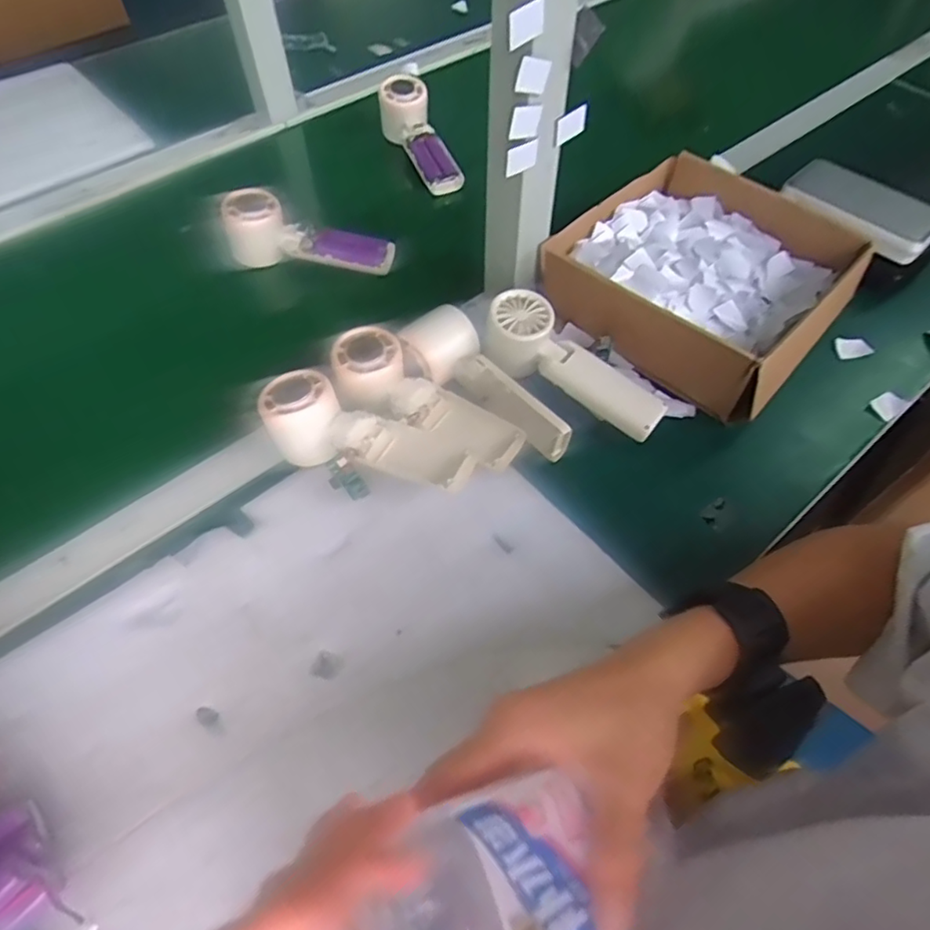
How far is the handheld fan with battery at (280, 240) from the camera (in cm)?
59.9
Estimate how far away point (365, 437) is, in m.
0.431
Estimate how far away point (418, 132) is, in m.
0.684
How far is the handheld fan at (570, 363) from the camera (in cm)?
50.0
